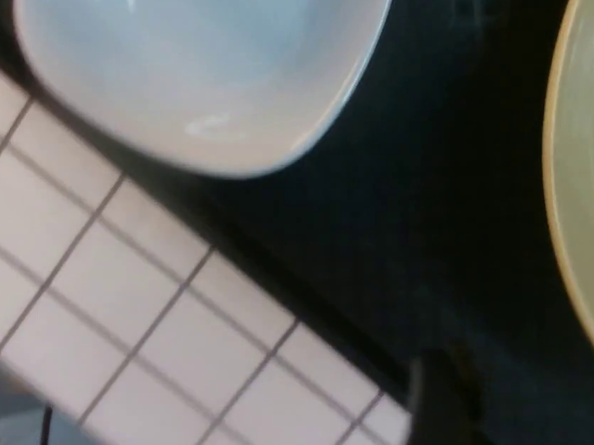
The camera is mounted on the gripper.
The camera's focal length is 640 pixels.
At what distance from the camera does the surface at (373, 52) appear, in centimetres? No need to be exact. It's roughly 25 cm from the lens.
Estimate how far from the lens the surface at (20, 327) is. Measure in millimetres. Roughly 301 mm.
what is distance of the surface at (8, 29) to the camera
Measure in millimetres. The surface at (8, 29) sits about 268 mm away.
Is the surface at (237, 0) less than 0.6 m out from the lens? Yes
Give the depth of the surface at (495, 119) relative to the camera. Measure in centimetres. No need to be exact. It's 25 cm away.
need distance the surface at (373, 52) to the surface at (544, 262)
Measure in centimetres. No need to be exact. Looks like 11 cm.
